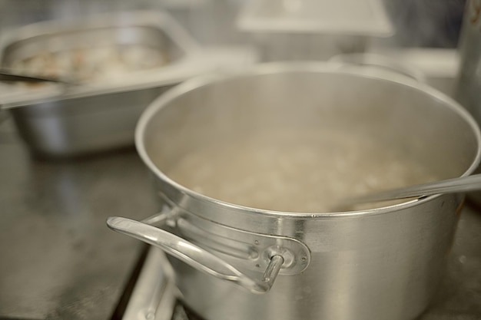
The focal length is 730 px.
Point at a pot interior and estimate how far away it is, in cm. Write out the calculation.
Location: (306, 127)
Endpoints: (137, 139), (476, 134)
Apparent size = sqrt((476 - 137)^2 + (139 - 134)^2) = 339 px
Physical size ≈ 32.0 cm
Distance from the camera = focal length * physical size / apparent size = 730 * 32.0 / 339 = 68.9 cm
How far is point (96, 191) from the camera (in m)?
0.691
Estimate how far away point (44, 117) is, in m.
0.695
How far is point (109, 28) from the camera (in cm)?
87.7
